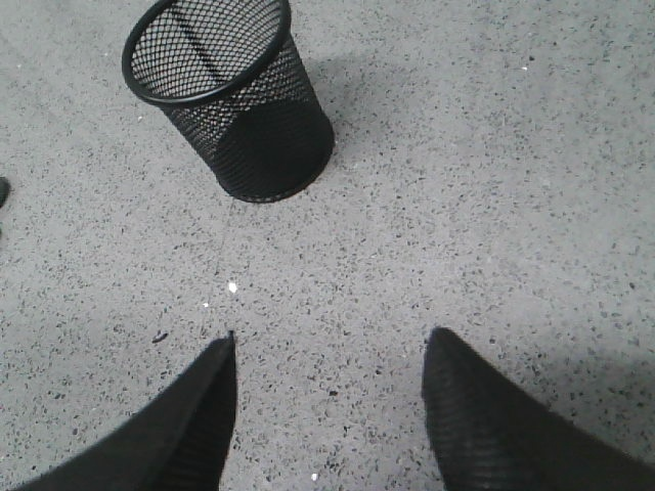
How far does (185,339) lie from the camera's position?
27.6 centimetres

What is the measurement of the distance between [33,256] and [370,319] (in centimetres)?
23.6

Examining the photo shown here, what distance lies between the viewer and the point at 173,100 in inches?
8.92

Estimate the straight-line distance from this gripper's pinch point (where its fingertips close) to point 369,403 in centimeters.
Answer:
12.7

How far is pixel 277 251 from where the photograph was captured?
28.7 centimetres

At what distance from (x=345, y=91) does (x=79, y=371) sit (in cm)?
23.4

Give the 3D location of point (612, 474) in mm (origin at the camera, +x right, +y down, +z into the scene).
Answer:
(34, 29, 61)

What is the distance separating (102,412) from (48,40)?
1.191ft

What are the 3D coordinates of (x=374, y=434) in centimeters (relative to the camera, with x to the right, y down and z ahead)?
(1.9, 9.0, 22.7)

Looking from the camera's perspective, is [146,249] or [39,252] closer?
[146,249]

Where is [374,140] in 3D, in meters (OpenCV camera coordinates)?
(0.026, -0.058, 0.306)

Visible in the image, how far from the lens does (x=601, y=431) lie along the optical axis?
0.204m

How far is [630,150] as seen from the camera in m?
0.257

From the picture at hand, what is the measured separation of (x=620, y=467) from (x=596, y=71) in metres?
0.279

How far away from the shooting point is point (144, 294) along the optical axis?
0.298 metres

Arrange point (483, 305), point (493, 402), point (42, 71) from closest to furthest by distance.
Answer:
point (493, 402) → point (483, 305) → point (42, 71)

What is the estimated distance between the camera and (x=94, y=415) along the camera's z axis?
269 mm

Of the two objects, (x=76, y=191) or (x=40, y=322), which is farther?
(x=76, y=191)

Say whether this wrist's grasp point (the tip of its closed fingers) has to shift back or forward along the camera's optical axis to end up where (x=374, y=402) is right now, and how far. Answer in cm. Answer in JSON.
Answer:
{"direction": "forward", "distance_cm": 11.6}

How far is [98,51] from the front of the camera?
0.432m

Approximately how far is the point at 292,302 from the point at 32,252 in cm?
19.5

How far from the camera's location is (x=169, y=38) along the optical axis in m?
0.273

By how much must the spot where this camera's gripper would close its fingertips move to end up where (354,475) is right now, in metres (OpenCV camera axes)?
(0.010, 0.074, 0.104)

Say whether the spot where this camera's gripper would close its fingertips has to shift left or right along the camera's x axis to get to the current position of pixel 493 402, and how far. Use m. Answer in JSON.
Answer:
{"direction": "right", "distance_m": 0.025}

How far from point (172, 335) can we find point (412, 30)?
0.250m

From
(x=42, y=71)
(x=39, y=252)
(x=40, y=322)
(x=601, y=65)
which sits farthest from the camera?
(x=42, y=71)
